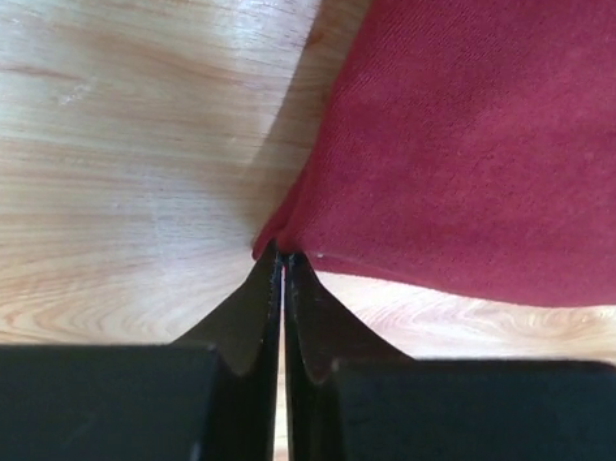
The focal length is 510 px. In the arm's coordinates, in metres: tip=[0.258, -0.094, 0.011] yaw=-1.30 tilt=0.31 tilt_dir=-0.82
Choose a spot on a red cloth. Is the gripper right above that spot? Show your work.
Red cloth: at (502, 156)
Where the gripper would land: (277, 243)
Error right in the picture ≈ 0.059 m
Error up in the picture ≈ 0.030 m
Picture right, in the arm's axes = (cos(yaw), sin(yaw)) = (cos(-1.30), sin(-1.30)) = (0.267, -0.964)
Picture up, in the arm's axes = (-sin(yaw), cos(yaw)) = (0.964, 0.267)
Move = error right * picture right + error up * picture up = 0.059 * (0.267, -0.964) + 0.030 * (0.964, 0.267) = (0.045, -0.049) m
New position = tip + move = (0.258, -0.094) + (0.045, -0.049) = (0.303, -0.143) m
Length of the move = sqrt(0.045^2 + (-0.049)^2) = 0.067 m
Lined up (within 0.02 m)? 0.067 >= 0.02, so no
